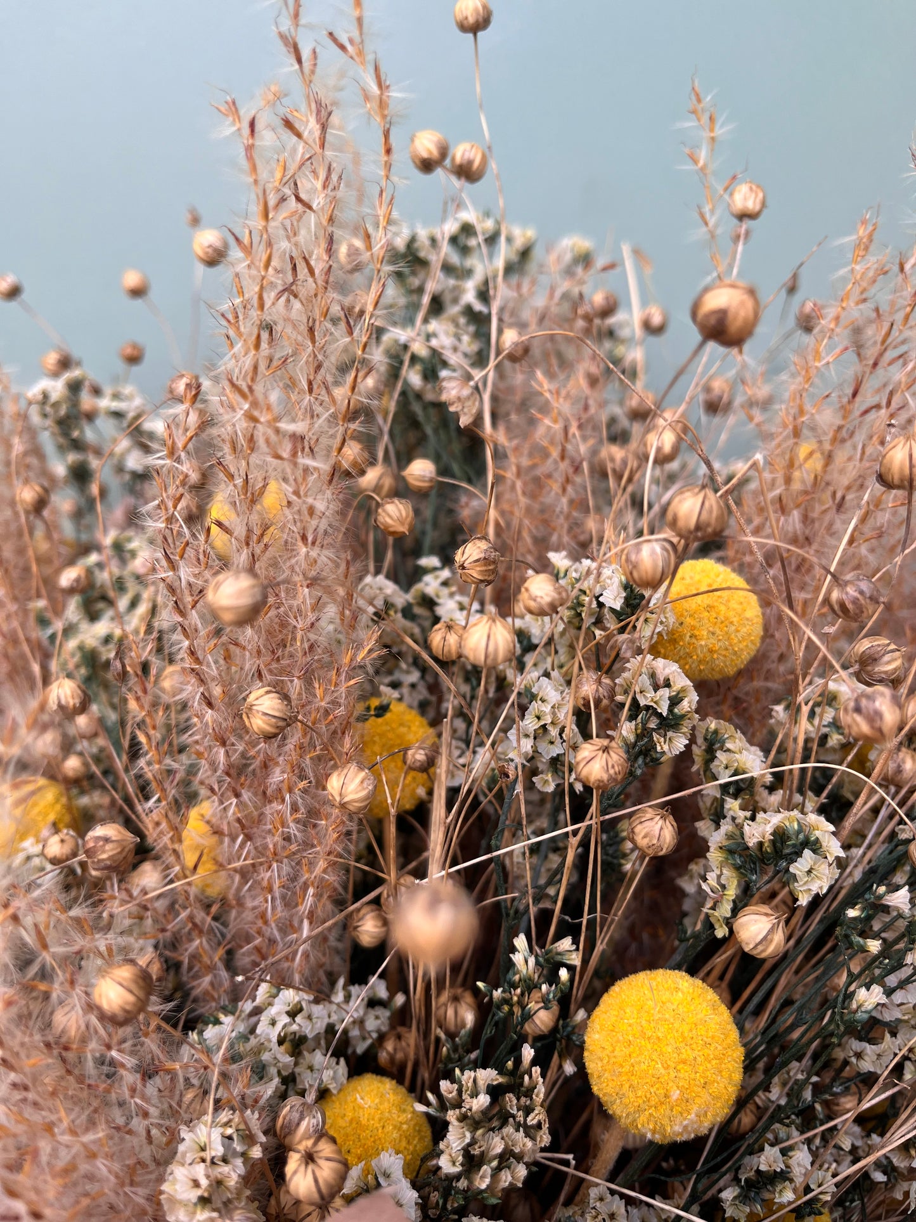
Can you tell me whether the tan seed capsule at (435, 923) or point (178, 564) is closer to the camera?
tan seed capsule at (435, 923)
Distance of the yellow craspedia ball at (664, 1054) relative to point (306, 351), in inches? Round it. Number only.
4
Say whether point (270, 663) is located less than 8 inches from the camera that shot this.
Yes
